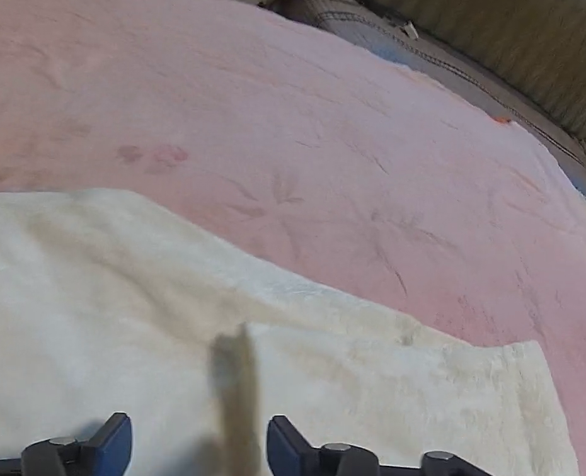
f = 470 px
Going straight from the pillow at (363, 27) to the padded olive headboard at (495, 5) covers 28.2 inches.
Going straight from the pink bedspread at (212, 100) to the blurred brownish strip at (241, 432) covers 11.2 inches.
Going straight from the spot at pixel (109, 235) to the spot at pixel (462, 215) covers 14.2 inches.
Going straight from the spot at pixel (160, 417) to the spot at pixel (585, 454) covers 13.8 inches.
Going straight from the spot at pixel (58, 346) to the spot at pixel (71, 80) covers 9.0 inches.
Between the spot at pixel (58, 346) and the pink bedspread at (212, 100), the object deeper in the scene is the pink bedspread at (212, 100).
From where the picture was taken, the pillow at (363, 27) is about 39.0 inches away.
